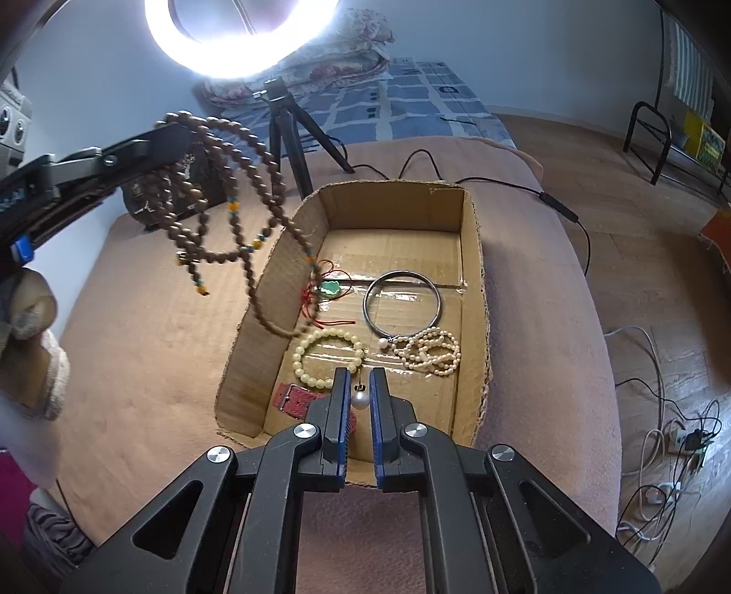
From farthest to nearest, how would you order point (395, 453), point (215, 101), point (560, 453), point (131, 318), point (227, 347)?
point (215, 101) → point (131, 318) → point (227, 347) → point (560, 453) → point (395, 453)

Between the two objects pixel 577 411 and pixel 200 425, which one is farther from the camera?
pixel 200 425

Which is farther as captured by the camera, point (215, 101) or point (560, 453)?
point (215, 101)

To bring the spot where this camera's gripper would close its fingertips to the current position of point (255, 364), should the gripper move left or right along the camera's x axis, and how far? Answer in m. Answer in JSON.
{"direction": "left", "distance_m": 0.087}

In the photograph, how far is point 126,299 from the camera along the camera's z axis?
37.4cm

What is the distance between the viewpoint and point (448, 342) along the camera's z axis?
0.229 m

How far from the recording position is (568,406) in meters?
0.182

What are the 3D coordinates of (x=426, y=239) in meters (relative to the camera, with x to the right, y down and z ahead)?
(0.072, -0.070, 0.294)

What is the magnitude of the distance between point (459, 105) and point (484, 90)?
0.907m

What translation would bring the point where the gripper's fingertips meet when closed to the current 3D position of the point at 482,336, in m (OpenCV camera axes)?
(0.079, -0.015, 0.042)

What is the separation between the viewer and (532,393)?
196 millimetres

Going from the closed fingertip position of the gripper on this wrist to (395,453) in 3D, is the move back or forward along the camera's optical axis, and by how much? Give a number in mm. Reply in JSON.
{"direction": "back", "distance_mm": 56}

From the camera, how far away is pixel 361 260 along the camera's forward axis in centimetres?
29.4

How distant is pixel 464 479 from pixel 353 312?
21.2 centimetres

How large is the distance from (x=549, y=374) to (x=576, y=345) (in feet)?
0.153

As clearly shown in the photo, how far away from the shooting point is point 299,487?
6.4cm

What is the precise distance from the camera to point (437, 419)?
0.638ft

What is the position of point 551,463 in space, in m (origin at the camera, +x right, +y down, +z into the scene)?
(0.155, 0.129, 0.161)

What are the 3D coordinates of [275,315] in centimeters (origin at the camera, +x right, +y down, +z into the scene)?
(-7.6, 1.0, 24.5)

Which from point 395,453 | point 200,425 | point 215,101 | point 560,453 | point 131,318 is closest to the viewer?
point 395,453

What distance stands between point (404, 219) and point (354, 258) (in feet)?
0.233

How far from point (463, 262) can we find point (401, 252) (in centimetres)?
6.6

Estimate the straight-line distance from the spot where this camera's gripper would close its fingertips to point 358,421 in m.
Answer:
0.096

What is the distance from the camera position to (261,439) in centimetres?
20.1

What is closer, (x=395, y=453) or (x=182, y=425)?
(x=395, y=453)

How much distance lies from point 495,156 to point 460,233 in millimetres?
225

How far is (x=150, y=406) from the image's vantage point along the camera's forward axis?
253mm
